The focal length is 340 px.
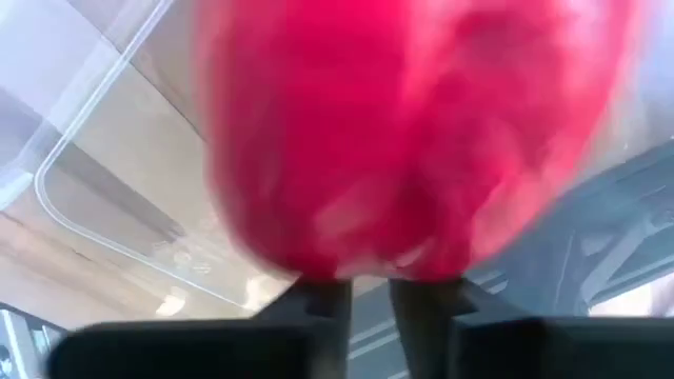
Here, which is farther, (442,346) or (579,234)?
(579,234)

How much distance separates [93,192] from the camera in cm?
12.8

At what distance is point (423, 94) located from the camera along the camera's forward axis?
3.76 inches

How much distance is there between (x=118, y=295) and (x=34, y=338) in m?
0.043

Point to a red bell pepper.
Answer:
(411, 136)

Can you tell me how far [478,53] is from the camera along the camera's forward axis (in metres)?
0.098

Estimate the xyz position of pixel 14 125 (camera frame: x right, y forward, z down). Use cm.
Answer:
(-10.8, 11.1, -2.1)

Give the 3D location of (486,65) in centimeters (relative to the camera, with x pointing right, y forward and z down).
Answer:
(4.1, 9.9, -3.7)

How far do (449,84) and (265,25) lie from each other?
0.054 metres

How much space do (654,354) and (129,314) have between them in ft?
0.659

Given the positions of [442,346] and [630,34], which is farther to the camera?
[630,34]

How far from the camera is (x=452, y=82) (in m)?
0.097

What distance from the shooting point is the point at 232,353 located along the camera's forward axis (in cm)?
3.4

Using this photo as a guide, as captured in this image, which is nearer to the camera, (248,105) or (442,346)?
(442,346)

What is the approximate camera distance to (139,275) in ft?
0.512

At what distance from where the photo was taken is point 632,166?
151mm

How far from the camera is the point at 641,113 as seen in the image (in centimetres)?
14.0

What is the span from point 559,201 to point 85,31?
192 mm
